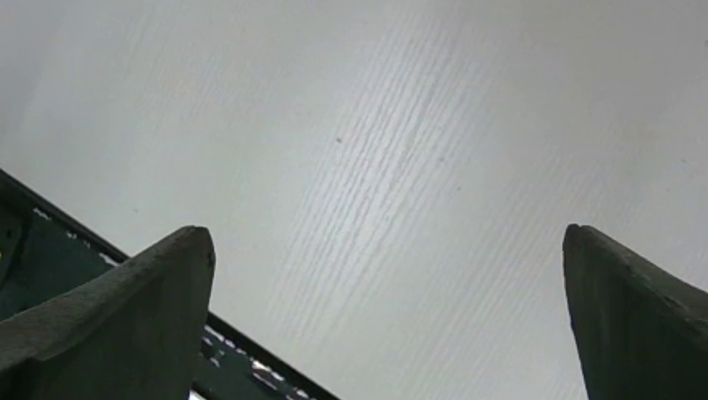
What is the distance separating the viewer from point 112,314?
0.326ft

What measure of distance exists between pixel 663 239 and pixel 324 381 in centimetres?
23.3

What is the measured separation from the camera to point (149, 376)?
11.4 cm

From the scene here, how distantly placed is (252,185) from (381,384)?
15.7 cm

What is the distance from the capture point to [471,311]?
437 mm

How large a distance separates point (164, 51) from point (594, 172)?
0.305m

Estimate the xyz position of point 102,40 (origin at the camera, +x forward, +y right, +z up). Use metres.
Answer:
(0.522, -0.184, 0.118)

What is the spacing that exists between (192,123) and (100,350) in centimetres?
41.8

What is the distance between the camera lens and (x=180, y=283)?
0.425 ft

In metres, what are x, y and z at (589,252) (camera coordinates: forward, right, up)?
(0.129, 0.044, -0.010)

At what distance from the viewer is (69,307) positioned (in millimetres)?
102

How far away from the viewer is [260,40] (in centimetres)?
47.5

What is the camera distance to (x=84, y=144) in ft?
1.757

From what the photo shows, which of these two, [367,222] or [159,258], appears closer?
[159,258]

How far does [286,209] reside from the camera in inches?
18.79

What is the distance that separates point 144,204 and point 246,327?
0.381 feet

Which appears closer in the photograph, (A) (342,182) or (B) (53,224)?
(A) (342,182)

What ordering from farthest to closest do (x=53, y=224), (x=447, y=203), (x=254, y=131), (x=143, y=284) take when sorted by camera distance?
(x=53, y=224)
(x=254, y=131)
(x=447, y=203)
(x=143, y=284)

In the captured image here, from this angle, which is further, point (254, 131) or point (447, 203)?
point (254, 131)

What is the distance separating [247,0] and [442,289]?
9.13 inches

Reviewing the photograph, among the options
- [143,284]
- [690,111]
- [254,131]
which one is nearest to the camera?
[143,284]

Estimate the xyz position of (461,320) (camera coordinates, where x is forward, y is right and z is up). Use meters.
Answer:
(0.440, 0.067, -0.074)

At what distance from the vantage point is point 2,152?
0.565 meters
